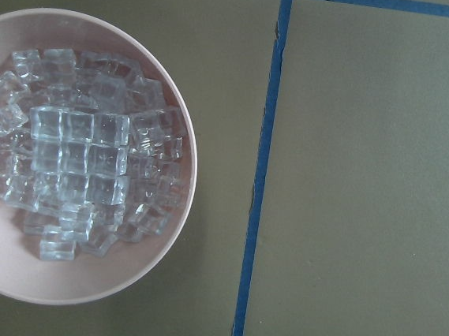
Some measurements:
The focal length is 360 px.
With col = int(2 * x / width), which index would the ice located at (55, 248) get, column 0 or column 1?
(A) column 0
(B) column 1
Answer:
A
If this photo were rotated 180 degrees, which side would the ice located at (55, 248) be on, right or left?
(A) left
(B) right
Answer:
B
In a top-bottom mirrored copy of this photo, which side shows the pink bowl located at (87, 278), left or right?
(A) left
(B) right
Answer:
A
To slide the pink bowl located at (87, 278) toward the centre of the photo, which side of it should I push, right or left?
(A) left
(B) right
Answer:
A
